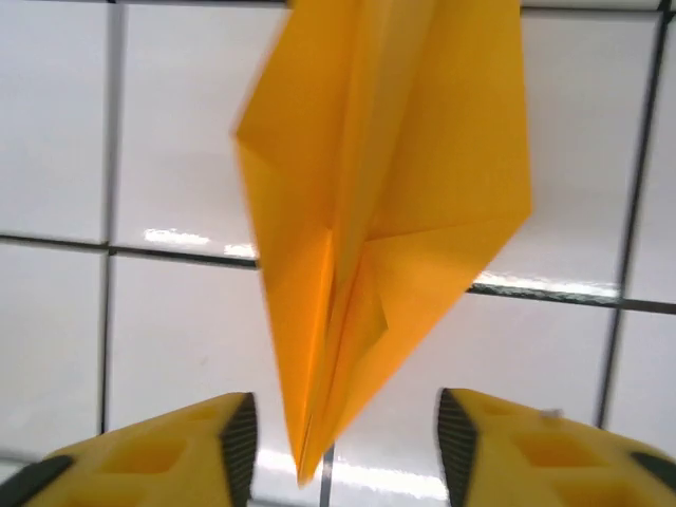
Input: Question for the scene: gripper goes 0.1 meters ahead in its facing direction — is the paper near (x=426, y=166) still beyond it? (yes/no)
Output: no
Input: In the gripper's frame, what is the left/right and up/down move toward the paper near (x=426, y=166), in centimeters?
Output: 2.6 right; 3.9 up
